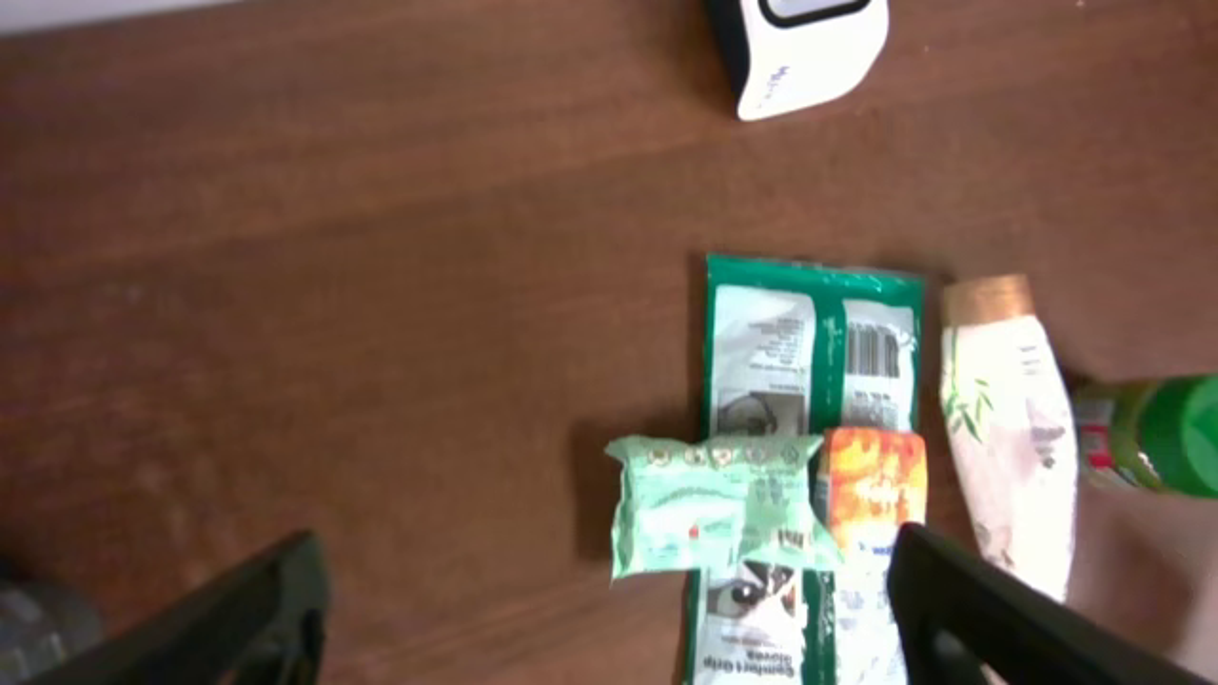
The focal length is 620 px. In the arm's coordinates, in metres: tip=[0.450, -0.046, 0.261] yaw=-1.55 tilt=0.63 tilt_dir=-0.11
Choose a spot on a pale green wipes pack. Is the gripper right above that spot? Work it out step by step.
Pale green wipes pack: at (712, 507)
Where the gripper would land: (567, 477)
Offset right in the picture: about 0.078 m
Offset up in the picture: about -0.014 m
Picture right, in the arm's axes = (cos(yaw), sin(yaw)) = (cos(-1.55), sin(-1.55)) = (0.021, -1.000)
Picture up, in the arm's axes = (-sin(yaw), cos(yaw)) = (1.000, 0.021)
Move = offset right * picture right + offset up * picture up = 0.078 * (0.021, -1.000) + (-0.014) * (1.000, 0.021) = (-0.012, -0.078) m
Target = tip + move = (0.450, -0.046) + (-0.012, -0.078) = (0.438, -0.124) m
Distance to move = sqrt((-0.012)^2 + (-0.078)^2) = 0.079 m
Lined up (within 0.02 m)? 0.079 >= 0.02, so no
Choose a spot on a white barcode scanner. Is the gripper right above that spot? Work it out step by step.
White barcode scanner: at (802, 46)
Where the gripper would land: (567, 477)
Offset right in the picture: about 0.128 m
Offset up in the picture: about 0.244 m
Picture right, in the arm's axes = (cos(yaw), sin(yaw)) = (cos(-1.55), sin(-1.55)) = (0.021, -1.000)
Picture up, in the arm's axes = (-sin(yaw), cos(yaw)) = (1.000, 0.021)
Move = offset right * picture right + offset up * picture up = 0.128 * (0.021, -1.000) + 0.244 * (1.000, 0.021) = (0.247, -0.123) m
Target = tip + move = (0.450, -0.046) + (0.247, -0.123) = (0.697, -0.169) m
Distance to move = sqrt(0.247^2 + (-0.123)^2) = 0.276 m
Lined up (within 0.02 m)? 0.276 >= 0.02, so no
